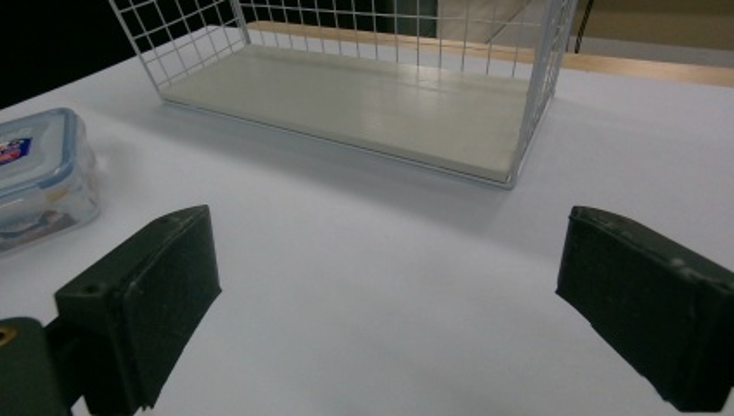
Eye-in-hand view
Input: What's the straight distance from the container seen at (40,177) over to the rack seen at (364,85)?
Output: 28.5 centimeters
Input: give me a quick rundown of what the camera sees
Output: Two dark gripper jaws are spread open over a white surface. Beyond them is a wire-sided rack or basket with a flat, pale base and nothing on it. At the left edge there's a clear plastic tub with a bluish lid, partly out of frame.
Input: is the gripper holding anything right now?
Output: No, nothing between the jaws
Input: Range to the container seen at (40,177)?
Output: 27.1 centimeters
Input: Give me the range from the camera to the rack seen at (364,85).
Output: 39.1 centimeters
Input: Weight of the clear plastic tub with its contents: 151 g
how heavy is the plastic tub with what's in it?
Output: 151 g
